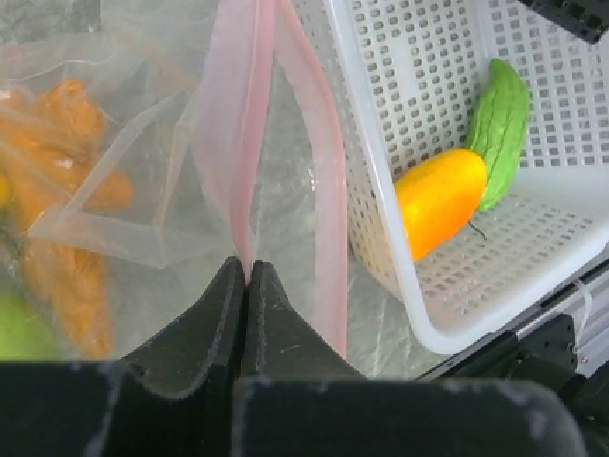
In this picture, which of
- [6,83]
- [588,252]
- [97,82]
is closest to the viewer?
[6,83]

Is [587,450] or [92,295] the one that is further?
[587,450]

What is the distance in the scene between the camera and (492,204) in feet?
1.53

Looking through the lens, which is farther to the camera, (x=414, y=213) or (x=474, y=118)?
(x=474, y=118)

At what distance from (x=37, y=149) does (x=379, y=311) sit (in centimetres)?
29.4

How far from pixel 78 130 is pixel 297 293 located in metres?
0.20

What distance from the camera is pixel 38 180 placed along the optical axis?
11.64 inches

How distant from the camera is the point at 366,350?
0.47 meters

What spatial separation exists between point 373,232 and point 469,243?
0.425 feet

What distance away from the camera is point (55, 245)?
0.30m

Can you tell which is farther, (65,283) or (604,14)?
(604,14)

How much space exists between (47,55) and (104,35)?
0.04m

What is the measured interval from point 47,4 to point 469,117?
35.0cm

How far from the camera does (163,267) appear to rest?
34.3 centimetres

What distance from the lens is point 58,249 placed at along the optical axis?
0.992 feet

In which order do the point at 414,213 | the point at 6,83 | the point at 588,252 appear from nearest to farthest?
the point at 6,83 → the point at 414,213 → the point at 588,252

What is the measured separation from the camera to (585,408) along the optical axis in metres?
0.46

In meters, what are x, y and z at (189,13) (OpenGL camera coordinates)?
(-0.073, 0.137, -0.340)

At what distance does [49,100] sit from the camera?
307 millimetres

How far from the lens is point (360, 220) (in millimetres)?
387

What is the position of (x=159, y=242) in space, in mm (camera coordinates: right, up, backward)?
(-90, -9, -337)

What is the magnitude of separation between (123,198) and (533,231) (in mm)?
334

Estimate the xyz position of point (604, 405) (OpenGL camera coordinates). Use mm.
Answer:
(240, -142, -456)
